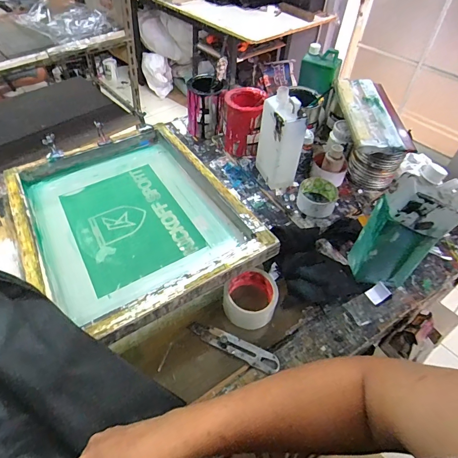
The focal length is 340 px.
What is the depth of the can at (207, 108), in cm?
93.5
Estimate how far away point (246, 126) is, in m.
0.814
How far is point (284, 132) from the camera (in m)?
0.715
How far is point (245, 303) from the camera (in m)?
0.561
